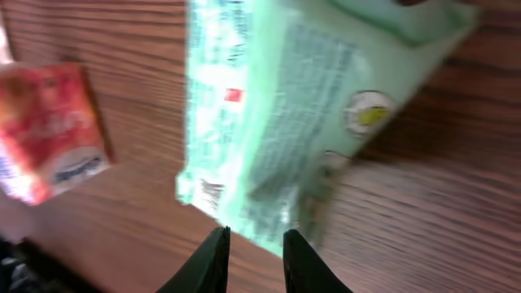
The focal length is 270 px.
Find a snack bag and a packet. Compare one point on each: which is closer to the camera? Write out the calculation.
Snack bag: at (53, 147), depth ≈ 15.2 cm
Packet: at (310, 67), depth ≈ 9.2 cm
Depths: 9.2 < 15.2
Closer to the camera: packet
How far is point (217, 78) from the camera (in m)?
0.114
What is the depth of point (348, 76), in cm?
8.8
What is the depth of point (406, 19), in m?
0.075
